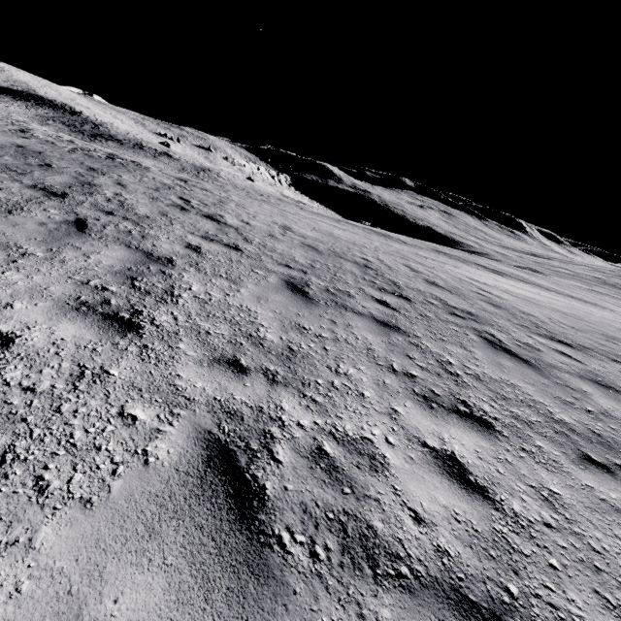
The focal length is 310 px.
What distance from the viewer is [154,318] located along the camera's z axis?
12.0 feet

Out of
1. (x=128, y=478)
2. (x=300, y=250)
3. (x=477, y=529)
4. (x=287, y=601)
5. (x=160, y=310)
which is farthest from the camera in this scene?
(x=300, y=250)

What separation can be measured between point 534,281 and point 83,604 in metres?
56.4

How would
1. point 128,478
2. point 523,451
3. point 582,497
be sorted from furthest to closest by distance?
point 523,451 > point 582,497 > point 128,478

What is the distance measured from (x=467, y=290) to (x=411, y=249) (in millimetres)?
33247

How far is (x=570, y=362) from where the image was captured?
20.8 ft

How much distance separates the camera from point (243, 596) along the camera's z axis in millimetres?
1528

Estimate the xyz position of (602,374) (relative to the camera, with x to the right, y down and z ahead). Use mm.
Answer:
(5836, 1272, 6215)

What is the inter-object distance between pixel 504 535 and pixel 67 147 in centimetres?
1868

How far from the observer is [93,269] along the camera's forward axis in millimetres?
4336

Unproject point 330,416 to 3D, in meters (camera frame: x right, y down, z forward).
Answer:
(0.19, 1.01, 2.94)

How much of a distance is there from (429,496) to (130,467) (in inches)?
84.7

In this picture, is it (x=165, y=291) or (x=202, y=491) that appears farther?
(x=165, y=291)

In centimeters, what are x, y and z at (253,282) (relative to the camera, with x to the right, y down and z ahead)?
(-102, -50, 557)

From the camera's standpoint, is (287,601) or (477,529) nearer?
(287,601)

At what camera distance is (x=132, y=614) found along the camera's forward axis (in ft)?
4.47

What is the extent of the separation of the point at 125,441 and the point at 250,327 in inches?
84.3

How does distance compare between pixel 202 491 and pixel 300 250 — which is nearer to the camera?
pixel 202 491

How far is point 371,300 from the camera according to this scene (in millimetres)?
6500

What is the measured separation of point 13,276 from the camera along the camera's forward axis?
3.64m

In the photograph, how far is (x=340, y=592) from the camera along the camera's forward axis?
5.43 ft

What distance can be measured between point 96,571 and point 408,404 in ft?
9.63

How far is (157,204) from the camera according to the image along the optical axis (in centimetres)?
897
